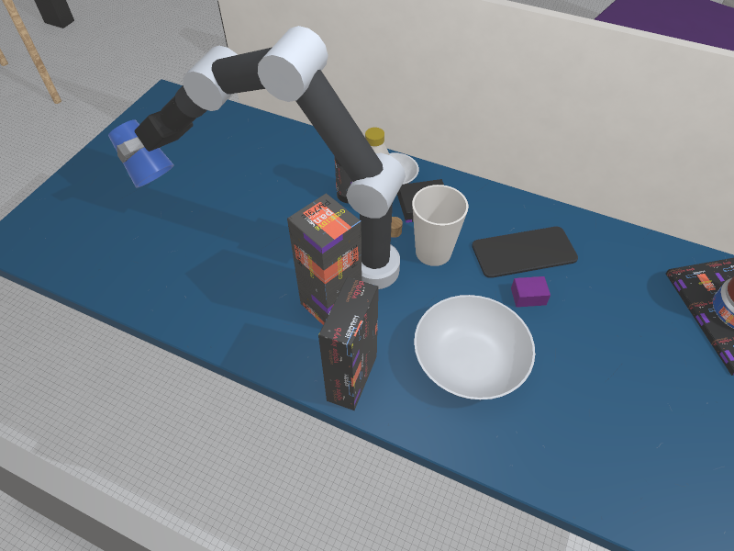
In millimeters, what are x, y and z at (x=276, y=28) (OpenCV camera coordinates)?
(-208, -570, 1353)

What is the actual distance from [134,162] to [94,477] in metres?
0.824

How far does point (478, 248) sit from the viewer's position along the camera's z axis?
3.170 ft

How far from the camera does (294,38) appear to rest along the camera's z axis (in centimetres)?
67.7

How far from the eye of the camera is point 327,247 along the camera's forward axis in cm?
73.2

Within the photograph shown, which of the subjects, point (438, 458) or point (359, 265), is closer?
point (438, 458)

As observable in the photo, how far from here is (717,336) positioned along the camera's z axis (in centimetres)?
86.1

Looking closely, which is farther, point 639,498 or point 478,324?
point 478,324

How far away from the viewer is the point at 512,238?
97.9 cm

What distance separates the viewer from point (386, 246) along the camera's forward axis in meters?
0.875

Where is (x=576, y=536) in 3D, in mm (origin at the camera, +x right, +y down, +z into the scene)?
(460, 573, 1287)

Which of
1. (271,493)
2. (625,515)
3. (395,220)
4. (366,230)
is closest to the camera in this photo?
(625,515)

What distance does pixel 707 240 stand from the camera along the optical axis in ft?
4.181

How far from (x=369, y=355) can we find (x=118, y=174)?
620 mm

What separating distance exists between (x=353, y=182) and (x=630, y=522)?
1.791 feet

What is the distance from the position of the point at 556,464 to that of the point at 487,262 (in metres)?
0.330

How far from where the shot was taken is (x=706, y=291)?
0.910 meters

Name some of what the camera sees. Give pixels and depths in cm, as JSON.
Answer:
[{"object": "cup", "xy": [141, 158], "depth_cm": 93.1}, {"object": "box", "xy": [324, 253], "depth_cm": 73.5}, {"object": "phone", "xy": [524, 252], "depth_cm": 96.2}, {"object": "bowl", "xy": [474, 347], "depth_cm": 85.8}]
